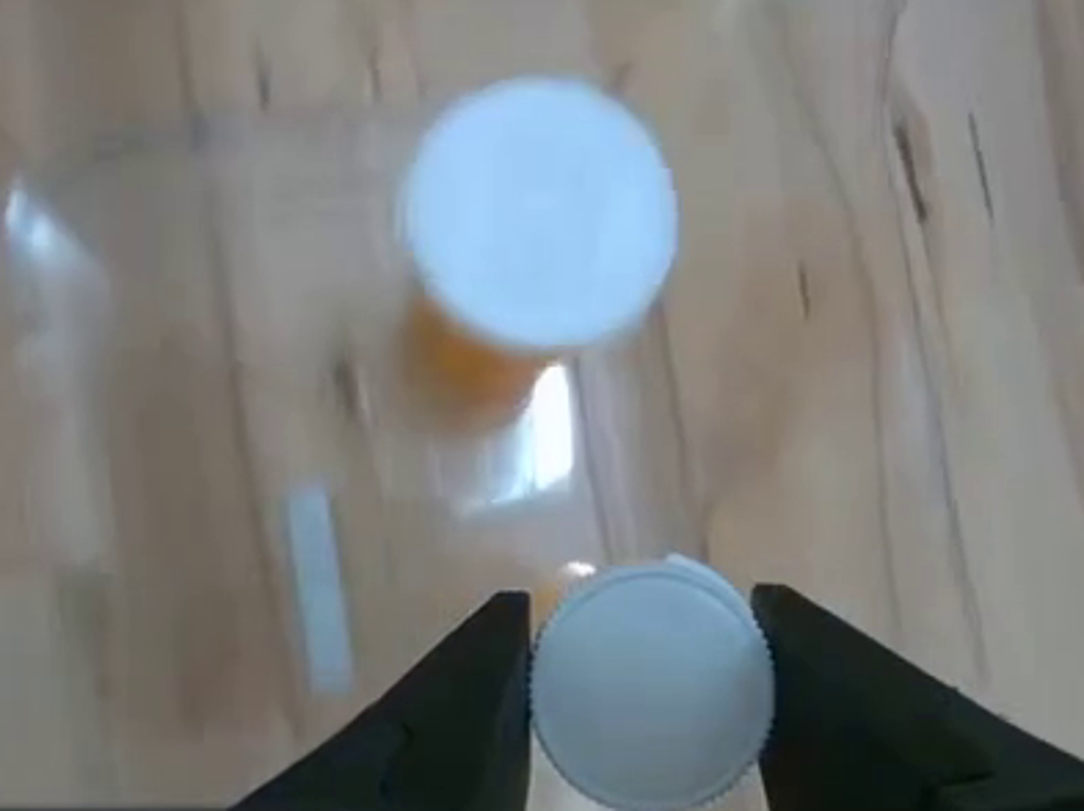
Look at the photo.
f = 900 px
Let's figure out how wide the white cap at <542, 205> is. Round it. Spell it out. five centimetres
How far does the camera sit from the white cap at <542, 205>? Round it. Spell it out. fifteen centimetres
